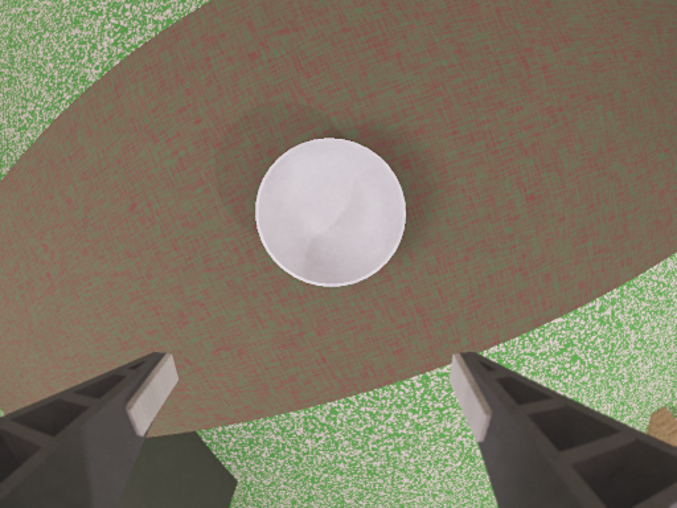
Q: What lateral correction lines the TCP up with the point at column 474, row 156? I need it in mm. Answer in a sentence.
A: Centering the tool tip on the point at column 474, row 156 calls for a sideways translation of 150 mm right.
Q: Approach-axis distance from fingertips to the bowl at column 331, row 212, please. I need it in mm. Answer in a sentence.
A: Ignoring sideways offset, the bowl at column 331, row 212 is ahead of the fingertips along the tool axis by 270 mm.
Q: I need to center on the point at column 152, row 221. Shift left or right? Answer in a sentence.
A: Compared with the jaws, the point at column 152, row 221 is off to the left.
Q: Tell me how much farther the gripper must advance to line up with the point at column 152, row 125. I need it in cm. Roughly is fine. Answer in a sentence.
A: The approach-axis offset between the TCP and the point at column 152, row 125 is 29 cm.
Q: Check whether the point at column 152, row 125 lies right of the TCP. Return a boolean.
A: false
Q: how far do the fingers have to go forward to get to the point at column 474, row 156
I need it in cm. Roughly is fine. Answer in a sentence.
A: Along the tool axis, the point at column 474, row 156 sits beyond the tool tip by 26 cm.
